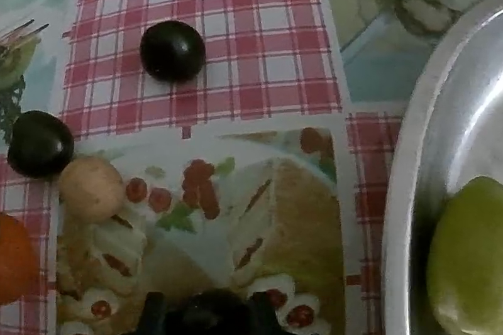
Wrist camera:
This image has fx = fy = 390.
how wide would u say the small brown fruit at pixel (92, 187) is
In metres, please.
The real width of the small brown fruit at pixel (92, 187) is roughly 0.026 metres.
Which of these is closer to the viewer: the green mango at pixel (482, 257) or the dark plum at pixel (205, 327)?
Out of the green mango at pixel (482, 257) and the dark plum at pixel (205, 327), closest to the camera is the green mango.
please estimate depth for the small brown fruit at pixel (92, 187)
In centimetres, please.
The distance between the lens and the small brown fruit at pixel (92, 187) is 13.4 centimetres.
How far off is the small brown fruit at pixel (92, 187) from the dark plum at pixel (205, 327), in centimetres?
Measured point to point, the dark plum at pixel (205, 327) and the small brown fruit at pixel (92, 187) are 6.2 centimetres apart.
